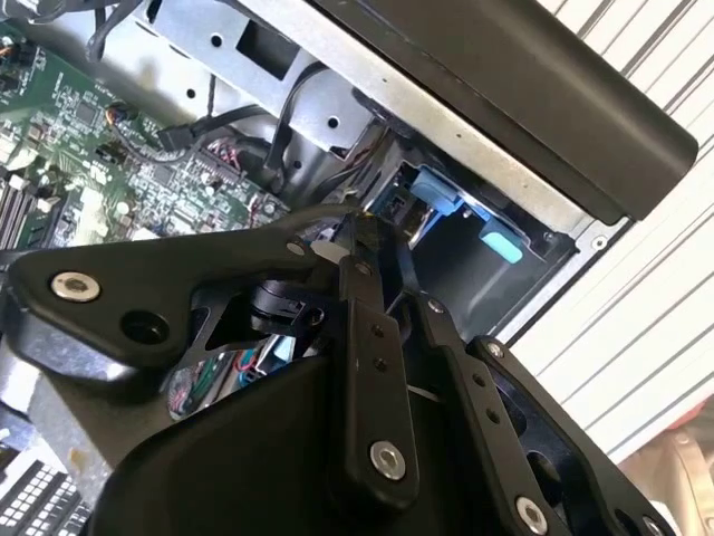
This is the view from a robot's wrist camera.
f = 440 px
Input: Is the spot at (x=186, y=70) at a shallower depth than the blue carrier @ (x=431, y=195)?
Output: no
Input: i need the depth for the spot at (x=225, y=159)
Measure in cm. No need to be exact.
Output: 29 centimetres
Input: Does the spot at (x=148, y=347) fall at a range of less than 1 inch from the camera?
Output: no
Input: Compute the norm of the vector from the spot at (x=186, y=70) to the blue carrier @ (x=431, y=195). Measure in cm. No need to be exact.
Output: 21 centimetres
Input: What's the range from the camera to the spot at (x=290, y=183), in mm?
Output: 304 millimetres
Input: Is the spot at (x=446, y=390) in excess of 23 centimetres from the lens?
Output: no
